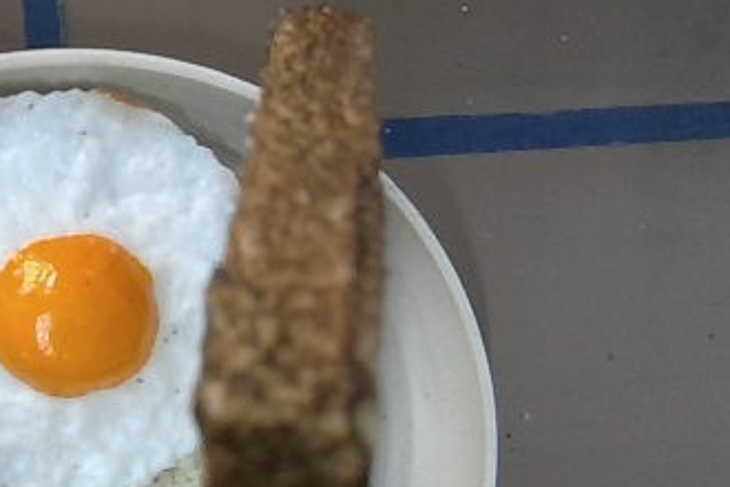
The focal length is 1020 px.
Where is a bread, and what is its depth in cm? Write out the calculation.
Position in the image: (295, 295)
Edge pixels: (197, 390), (372, 394)
Size in the image = √((372 - 197)² + (394 - 390)²) = 175 px
True size ≈ 1.5 cm
Distance from the camera = focal length · true size / size in the image = 1020 · 1.5 / 175 = 8.7 cm
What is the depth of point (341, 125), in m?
0.118
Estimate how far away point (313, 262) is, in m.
0.099
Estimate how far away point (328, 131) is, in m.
0.117
